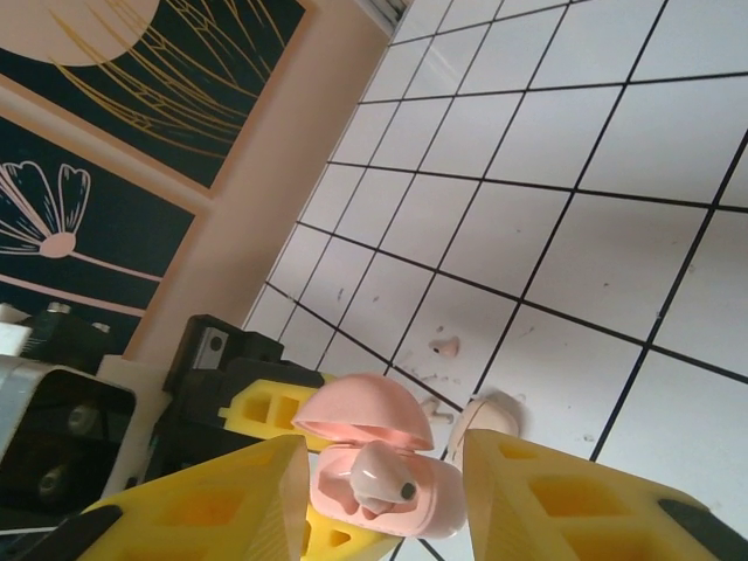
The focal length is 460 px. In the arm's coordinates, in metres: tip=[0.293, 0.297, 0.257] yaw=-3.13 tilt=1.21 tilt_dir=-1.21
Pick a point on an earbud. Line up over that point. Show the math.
Earbud: at (382, 484)
Spot straight below the gripper: (695, 543)
Gap right in the image: about -0.014 m
Gap up in the image: about -0.001 m
Image right, in the arm's axes = (cos(yaw), sin(yaw)) = (cos(-3.13), sin(-3.13)) = (-1.000, -0.012)
Image up, in the arm's axes = (-sin(yaw), cos(yaw)) = (0.012, -1.000)
Move = gap right * image right + gap up * image up = -0.014 * (-1.000, -0.012) + (-0.001) * (0.012, -1.000) = (0.014, 0.001) m
Goal = tip + move = (0.293, 0.297) + (0.014, 0.001) = (0.307, 0.298) m
Distance to move = sqrt(0.014^2 + 0.001^2) = 0.014 m
Already lined up (within 0.02 m)? 0.014 < 0.02, so yes
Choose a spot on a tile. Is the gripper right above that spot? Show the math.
Tile: at (616, 254)
Spot straight below the gripper: (695, 543)
Gap right in the image: about 0.017 m (measured parallel to the ground, though from here the point appears left of the landing spot)
Gap up in the image: about 0.181 m
Image right, in the arm's axes = (cos(yaw), sin(yaw)) = (cos(-3.13), sin(-3.13)) = (-1.000, -0.012)
Image up, in the arm's axes = (-sin(yaw), cos(yaw)) = (0.012, -1.000)
Move = gap right * image right + gap up * image up = 0.017 * (-1.000, -0.012) + 0.181 * (0.012, -1.000) = (-0.015, -0.181) m
Goal = tip + move = (0.293, 0.297) + (-0.015, -0.181) = (0.278, 0.116) m
Distance to move = sqrt((-0.015)^2 + (-0.181)^2) = 0.182 m
Lined up (within 0.02 m)? 0.182 >= 0.02, so no
